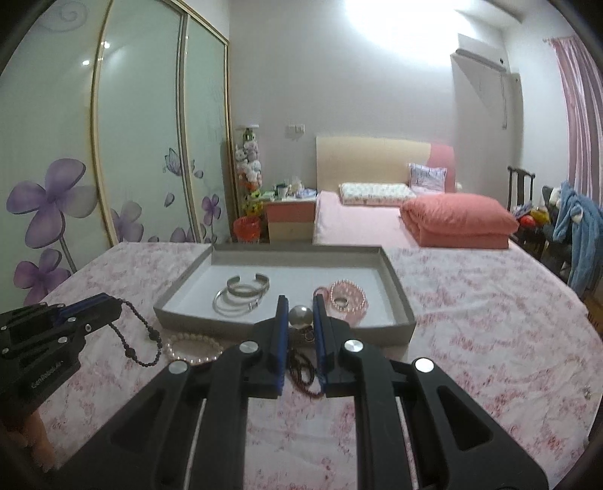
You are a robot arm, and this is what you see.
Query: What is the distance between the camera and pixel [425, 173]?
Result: ~195.9 cm
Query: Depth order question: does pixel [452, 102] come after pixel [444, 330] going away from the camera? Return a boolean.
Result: True
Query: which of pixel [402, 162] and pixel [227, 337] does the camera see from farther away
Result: Pixel [402, 162]
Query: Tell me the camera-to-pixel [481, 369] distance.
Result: ~17.5 cm
